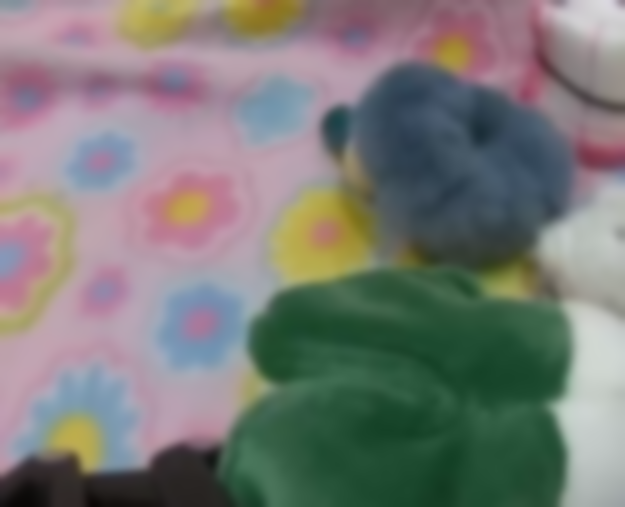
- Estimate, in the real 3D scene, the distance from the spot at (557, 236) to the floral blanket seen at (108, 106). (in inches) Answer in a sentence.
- The vector from the spot at (557, 236) to the floral blanket seen at (108, 106) has a length of 9.9 in.
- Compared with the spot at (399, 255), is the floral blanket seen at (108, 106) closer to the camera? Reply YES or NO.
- NO
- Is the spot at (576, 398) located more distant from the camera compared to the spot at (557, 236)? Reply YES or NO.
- NO
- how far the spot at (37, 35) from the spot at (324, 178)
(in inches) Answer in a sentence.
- Measured in 3D, the distance from the spot at (37, 35) to the spot at (324, 178) is 7.9 in.
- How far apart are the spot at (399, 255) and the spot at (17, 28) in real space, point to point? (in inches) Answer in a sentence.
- The segment joining the spot at (399, 255) and the spot at (17, 28) has a length of 10.5 in.
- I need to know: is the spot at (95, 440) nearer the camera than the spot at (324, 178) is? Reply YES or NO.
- YES
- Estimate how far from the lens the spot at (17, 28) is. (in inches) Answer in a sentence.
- Seen from the camera, the spot at (17, 28) lies at a depth of 14.9 in.
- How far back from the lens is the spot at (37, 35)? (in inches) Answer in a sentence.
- From the lens, the spot at (37, 35) is about 15.0 in away.
